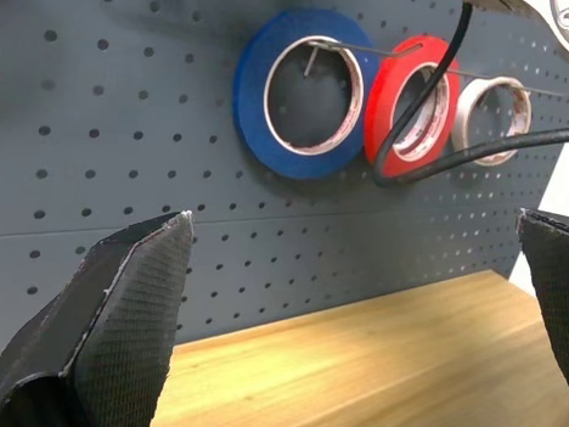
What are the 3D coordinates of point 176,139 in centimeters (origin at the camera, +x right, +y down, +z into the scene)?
(-6.8, -4.7, 30.8)

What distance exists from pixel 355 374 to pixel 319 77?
0.227 m

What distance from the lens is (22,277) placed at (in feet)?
0.976

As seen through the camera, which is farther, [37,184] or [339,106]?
[339,106]

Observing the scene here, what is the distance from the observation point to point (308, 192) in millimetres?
391

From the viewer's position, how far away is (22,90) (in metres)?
0.248

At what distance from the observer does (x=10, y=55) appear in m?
0.238

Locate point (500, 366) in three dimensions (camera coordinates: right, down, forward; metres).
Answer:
(0.192, 0.137, 0.424)

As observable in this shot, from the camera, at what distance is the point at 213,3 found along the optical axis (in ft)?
0.915

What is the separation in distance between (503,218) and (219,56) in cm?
44.5

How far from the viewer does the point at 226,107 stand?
315 mm

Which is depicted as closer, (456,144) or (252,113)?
(252,113)

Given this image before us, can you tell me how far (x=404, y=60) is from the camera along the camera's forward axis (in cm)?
35.1

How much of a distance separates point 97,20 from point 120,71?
0.030 m

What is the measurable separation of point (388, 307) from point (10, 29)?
0.374 metres

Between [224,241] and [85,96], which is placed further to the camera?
[224,241]

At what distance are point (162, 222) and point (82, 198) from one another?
0.222 metres

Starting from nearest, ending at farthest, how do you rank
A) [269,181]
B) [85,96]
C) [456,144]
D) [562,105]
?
[85,96], [269,181], [456,144], [562,105]

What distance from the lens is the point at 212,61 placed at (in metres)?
0.296

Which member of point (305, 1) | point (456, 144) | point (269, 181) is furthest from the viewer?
point (456, 144)

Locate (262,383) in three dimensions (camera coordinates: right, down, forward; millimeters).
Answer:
(-16, 120, 349)

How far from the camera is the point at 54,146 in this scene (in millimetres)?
271

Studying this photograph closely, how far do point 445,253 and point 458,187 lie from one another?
0.086m
